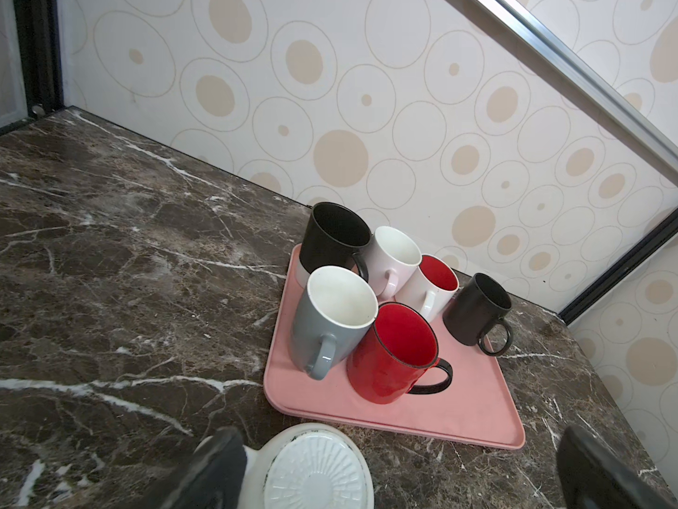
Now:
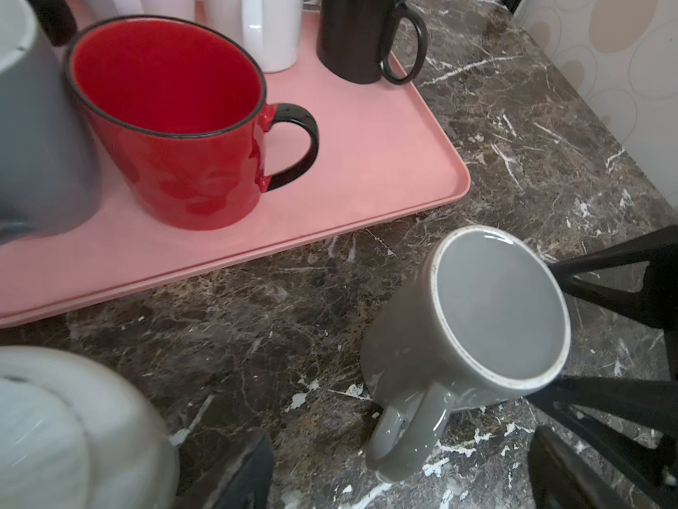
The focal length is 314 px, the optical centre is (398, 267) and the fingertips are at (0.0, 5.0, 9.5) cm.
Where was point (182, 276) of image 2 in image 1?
[353, 423]
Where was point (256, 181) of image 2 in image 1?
[408, 388]
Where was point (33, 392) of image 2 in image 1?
[353, 455]
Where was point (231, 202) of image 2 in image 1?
[393, 394]
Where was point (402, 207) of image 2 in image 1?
[475, 437]
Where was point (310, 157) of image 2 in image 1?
[441, 388]
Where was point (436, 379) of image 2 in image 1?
out of view
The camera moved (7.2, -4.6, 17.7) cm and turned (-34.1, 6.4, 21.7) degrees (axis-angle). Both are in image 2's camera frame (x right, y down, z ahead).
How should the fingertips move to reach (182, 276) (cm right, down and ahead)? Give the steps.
Match in image 1: (353, 423)
Lens distortion: small
Corrected for the turn = (353, 423) rotated by (34.1, -6.4, -21.7) degrees = (345, 241)
Shift in x = 345 - 182 = 163 px
Pixels from centre = 345 - 398 = -53 px
Depth = (focal length × move right - pixels from centre × move ahead) / shift = (314 × 7.2 - (-53) × 17.7) / 163 = (2260.8 - (-938.1)) / 163 = 3198.9 / 163 = 19.6 cm
Right of the camera = (x - centre x) × depth / focal length = (182 - 398) × 19.6 / 314 = -13.5 cm
Down from the camera = (y - centre y) × depth / focal length = (276 - 267) × 19.6 / 314 = 0.6 cm
From the fingertips = (right, down, depth) - fingertips = (-13.5, 0.6, 19.6) - (0.0, 5.0, 9.5) = (-13.5, -4.4, 10.1) cm
Would the fingertips close on that exact spot? no
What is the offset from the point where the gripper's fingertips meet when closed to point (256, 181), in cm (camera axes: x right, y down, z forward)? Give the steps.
Match in image 1: (408, 388)
Lens distortion: small
Corrected for the turn = (408, 388) rotated by (34.1, -6.4, -21.7) degrees = (380, 193)
Shift in x = 380 - 256 = 124 px
Pixels from centre = 380 - 398 = -18 px
Depth = (focal length × move right - pixels from centre × move ahead) / shift = (314 × 7.2 - (-18) × 17.7) / 124 = (2260.8 - (-318.6)) / 124 = 2579.4 / 124 = 20.8 cm
Right of the camera ≈ -9.4 cm
Down from the camera ≈ -5.3 cm
From the fingertips = (right, down, depth) - fingertips = (-9.4, -5.3, 20.8) - (0.0, 5.0, 9.5) = (-9.4, -10.3, 11.3) cm
Would the fingertips close on that exact spot? no
